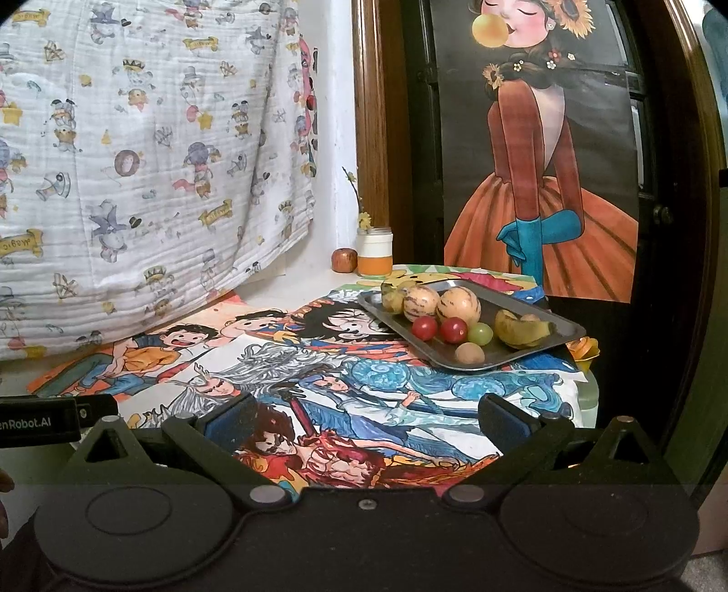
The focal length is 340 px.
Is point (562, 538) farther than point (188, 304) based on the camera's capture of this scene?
No

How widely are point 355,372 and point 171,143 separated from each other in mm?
372

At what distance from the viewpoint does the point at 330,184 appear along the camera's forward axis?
0.787m

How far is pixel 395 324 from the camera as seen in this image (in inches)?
15.59

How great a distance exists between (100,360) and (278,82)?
572 millimetres

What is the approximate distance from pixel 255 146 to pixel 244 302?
262mm

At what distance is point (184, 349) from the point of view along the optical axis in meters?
0.356

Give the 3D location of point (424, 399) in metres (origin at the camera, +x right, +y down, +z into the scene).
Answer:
(0.045, 0.067, 0.259)

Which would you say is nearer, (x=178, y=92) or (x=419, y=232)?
(x=178, y=92)

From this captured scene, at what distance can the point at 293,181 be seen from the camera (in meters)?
0.604

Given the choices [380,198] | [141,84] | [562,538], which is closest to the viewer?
[562,538]

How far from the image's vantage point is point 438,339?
371mm

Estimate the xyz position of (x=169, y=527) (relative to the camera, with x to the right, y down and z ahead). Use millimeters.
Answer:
(-32, 35, 41)

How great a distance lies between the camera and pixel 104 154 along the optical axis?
0.877 feet

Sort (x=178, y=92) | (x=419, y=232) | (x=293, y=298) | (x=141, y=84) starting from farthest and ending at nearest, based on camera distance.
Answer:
(x=419, y=232) > (x=293, y=298) > (x=178, y=92) > (x=141, y=84)

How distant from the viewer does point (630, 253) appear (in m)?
0.729

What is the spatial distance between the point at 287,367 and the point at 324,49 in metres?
0.800

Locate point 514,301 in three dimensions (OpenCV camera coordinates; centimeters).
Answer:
(20.5, -1.8, 44.5)

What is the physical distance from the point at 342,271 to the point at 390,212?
18.5 cm

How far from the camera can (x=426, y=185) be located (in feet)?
3.032

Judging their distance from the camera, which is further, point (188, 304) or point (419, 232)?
point (419, 232)

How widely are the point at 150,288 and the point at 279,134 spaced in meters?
0.380

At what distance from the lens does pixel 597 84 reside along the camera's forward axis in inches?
24.34
